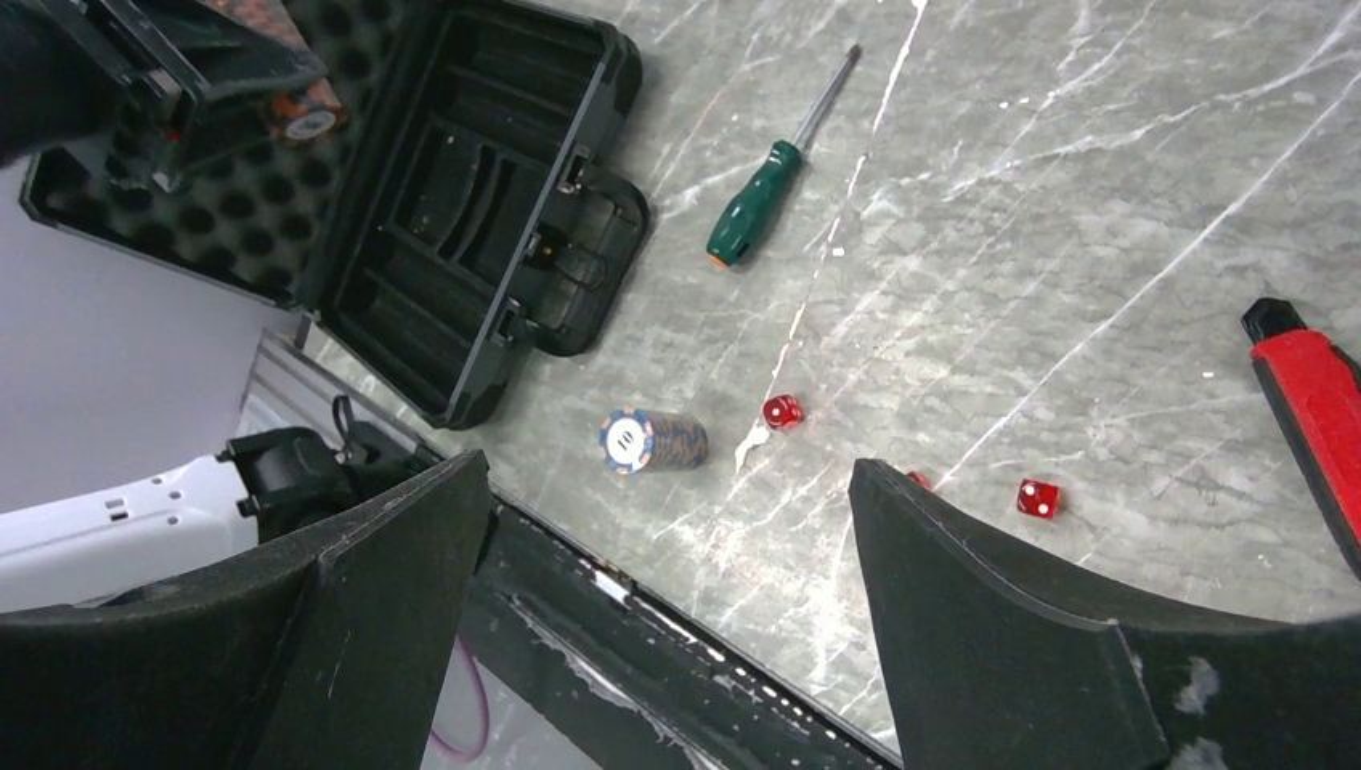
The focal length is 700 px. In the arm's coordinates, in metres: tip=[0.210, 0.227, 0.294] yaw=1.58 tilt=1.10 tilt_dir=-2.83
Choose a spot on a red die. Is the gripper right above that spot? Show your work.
Red die: pixel (1037, 498)
Spot straight below the gripper: (949, 478)
Gap right in the image ≈ 0.045 m
Gap up in the image ≈ -0.010 m
Image right, in the arm's axes = (cos(yaw), sin(yaw)) = (cos(1.58), sin(1.58)) = (-0.009, 1.000)
Image up, in the arm's axes = (-sin(yaw), cos(yaw)) = (-1.000, -0.009)
Move = gap right × image right + gap up × image up = 0.045 × (-0.009, 1.000) + (-0.010) × (-1.000, -0.009) = (0.010, 0.045) m
New position = tip + move = (0.210, 0.227) + (0.010, 0.045) = (0.220, 0.272) m
Length of the move = √(0.010² + 0.045²) = 0.046 m
Lined up (within 0.02 m)? 0.046 ≥ 0.02, so no
